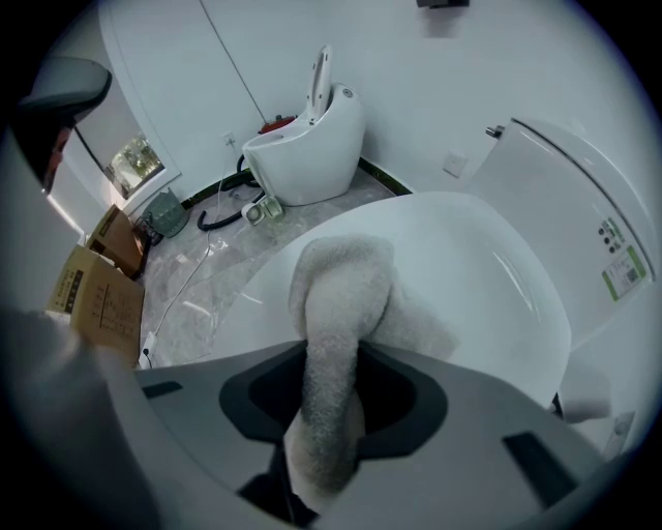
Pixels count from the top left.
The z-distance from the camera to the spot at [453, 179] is 21.0 inches.
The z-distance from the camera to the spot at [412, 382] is 2.0 inches.
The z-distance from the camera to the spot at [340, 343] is 3.4 inches.
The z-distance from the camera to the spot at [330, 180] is 31.9 inches.
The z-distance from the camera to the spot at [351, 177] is 34.2 inches.
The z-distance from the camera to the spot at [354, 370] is 3.3 inches.
